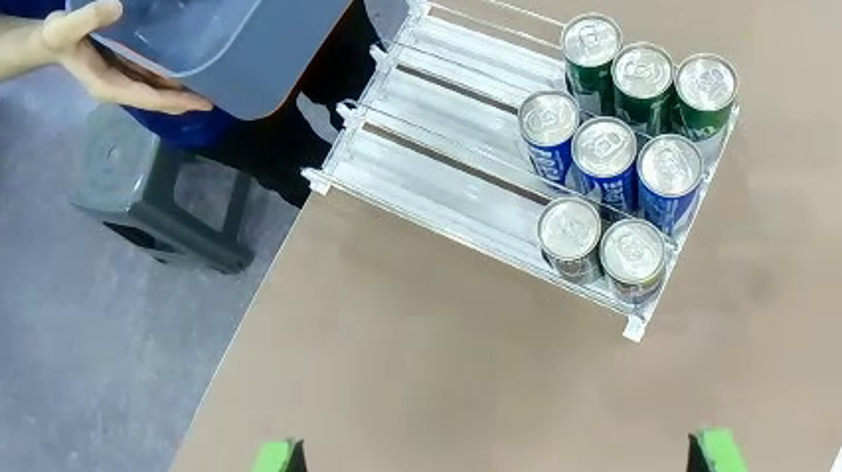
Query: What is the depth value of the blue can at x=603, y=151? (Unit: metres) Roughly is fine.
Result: 0.55 metres
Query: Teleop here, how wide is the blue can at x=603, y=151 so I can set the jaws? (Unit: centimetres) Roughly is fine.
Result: 4 centimetres
